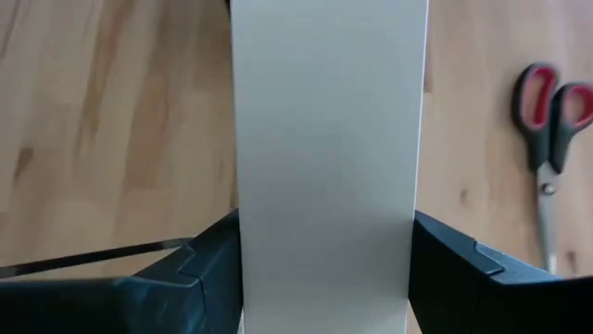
Q: Work out how far the point at 495,242 is from the camera's viewpoint. In m, please. Round it. Answer in JSON.
A: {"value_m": 0.25}
Q: Quick one: the point at 353,124 nearer the lens than the point at 185,179? Answer in JSON.
A: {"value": true}
Q: Tell me which of the point at 94,165 and the point at 237,230 sits nearer to the lens. Answer in JSON.
A: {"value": "point at 237,230"}
Q: Range to the point at 334,20, in m? Round it. Answer in JSON.
A: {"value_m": 0.07}
Q: Is the point at 211,294 less than 0.1 metres away from where the picture was taken? Answer in JSON.
A: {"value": true}
Q: How far is the point at 94,165 away from the point at 211,294, in m? Round it. Answer in JSON.
A: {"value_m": 0.24}
